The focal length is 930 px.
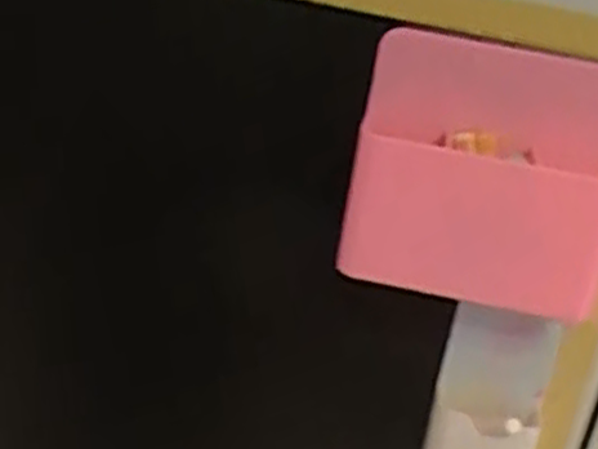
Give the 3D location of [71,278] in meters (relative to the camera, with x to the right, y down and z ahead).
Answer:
(-0.124, 0.029, 0.505)

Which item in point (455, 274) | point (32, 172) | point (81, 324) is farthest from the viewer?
point (81, 324)

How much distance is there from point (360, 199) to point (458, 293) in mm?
68

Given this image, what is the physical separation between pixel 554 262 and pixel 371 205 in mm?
91

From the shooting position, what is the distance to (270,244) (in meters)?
0.55

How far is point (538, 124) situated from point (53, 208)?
233 millimetres

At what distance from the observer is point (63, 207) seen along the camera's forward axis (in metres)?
0.44

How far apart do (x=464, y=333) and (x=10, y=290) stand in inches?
9.76

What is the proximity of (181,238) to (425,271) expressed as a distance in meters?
0.14

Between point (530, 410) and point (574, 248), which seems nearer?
point (574, 248)

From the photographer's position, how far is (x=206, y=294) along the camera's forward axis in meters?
0.56

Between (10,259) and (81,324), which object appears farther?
(81,324)

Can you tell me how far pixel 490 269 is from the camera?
439 millimetres

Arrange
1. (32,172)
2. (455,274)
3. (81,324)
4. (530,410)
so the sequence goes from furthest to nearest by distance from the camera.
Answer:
(81,324) > (530,410) > (455,274) > (32,172)

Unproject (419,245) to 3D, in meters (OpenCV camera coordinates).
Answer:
(0.056, 0.010, 0.431)

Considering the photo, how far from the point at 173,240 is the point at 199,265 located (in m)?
0.04

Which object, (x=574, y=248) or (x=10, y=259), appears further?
(x=10, y=259)

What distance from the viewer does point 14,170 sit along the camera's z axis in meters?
0.39

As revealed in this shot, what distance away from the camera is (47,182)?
0.41m

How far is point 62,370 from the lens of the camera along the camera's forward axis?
591 mm

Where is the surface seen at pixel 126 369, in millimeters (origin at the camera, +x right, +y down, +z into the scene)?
(-112, 94, 602)

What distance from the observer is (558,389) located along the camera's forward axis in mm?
491

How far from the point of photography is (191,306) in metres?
0.57
